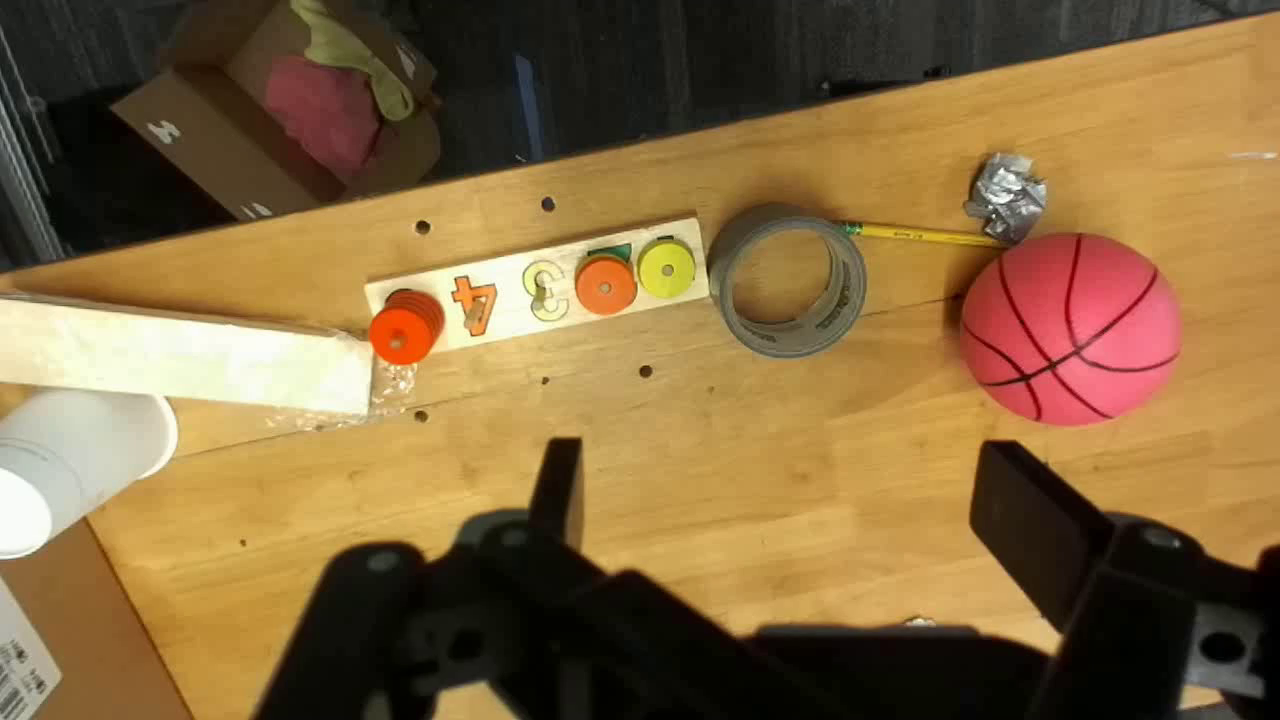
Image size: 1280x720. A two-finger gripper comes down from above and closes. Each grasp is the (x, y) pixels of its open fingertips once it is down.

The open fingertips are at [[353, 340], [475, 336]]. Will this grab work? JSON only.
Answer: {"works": true}

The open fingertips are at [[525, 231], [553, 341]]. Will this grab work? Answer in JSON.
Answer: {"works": true}

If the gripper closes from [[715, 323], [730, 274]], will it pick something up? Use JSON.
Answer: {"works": false, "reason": "finger_hits_object"}

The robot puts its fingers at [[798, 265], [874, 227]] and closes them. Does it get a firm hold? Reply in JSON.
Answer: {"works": true}

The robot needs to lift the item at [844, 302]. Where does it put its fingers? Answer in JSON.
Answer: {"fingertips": [[808, 250], [848, 214]]}

